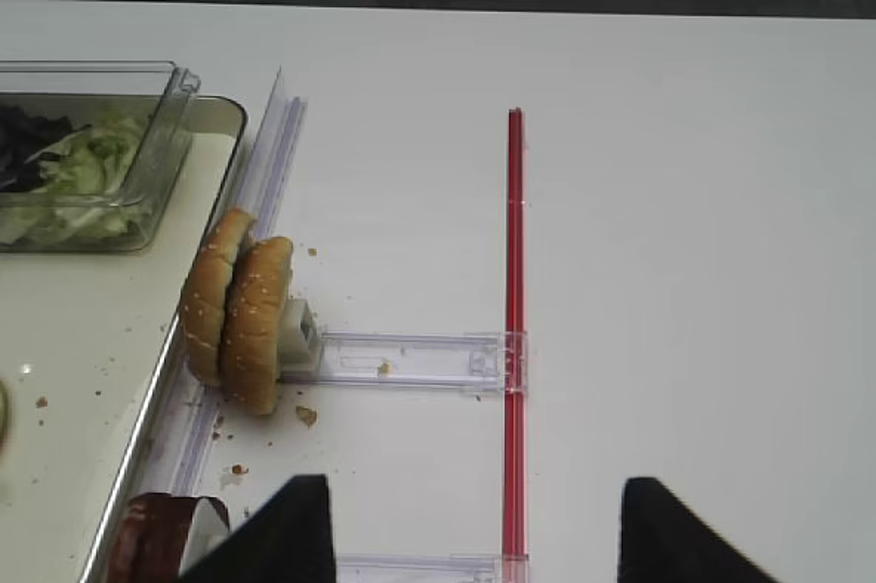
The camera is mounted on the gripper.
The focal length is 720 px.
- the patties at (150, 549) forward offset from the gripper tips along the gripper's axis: 5.3 in
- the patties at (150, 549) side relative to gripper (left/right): left
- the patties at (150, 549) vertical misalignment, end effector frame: down: 4.3 in
